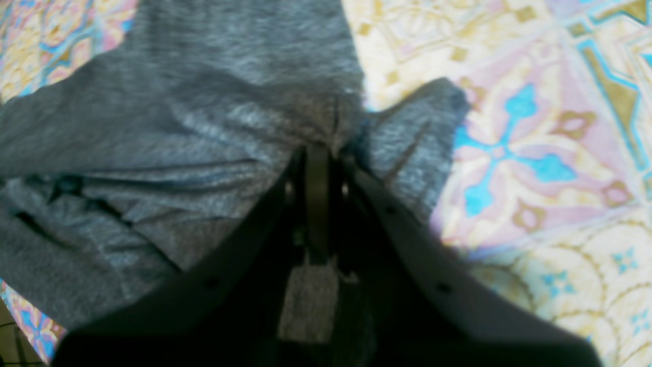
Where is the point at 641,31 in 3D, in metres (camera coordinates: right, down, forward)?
(0.138, -0.067, 0.118)

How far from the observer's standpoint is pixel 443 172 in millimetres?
123

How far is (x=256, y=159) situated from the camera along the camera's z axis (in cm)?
14.1

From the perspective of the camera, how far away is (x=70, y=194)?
0.177 meters

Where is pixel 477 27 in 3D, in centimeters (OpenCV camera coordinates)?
(7.5, -7.8, 13.9)

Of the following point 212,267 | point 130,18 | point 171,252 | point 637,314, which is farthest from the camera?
point 130,18

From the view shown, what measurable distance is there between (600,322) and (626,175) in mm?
61

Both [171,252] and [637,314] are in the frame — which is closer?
[637,314]

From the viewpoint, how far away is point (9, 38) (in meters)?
0.279

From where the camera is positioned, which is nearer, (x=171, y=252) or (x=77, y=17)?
(x=171, y=252)

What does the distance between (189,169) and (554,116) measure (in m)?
0.179

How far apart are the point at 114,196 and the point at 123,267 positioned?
42 millimetres

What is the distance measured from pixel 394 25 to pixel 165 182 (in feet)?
0.505

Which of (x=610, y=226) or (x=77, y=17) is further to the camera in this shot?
(x=77, y=17)

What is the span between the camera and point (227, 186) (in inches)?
5.80

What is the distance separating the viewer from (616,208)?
113mm

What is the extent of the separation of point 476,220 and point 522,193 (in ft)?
0.074

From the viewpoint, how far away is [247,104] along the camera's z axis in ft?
0.474

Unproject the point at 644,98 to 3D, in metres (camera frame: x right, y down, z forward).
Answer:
(0.134, -0.036, 0.115)

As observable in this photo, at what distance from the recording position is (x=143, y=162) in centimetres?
15.6

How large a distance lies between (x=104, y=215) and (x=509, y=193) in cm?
22.3

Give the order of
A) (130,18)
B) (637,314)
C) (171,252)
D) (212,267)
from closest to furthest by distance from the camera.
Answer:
1. (212,267)
2. (637,314)
3. (171,252)
4. (130,18)

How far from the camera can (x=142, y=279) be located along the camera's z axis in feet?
0.504
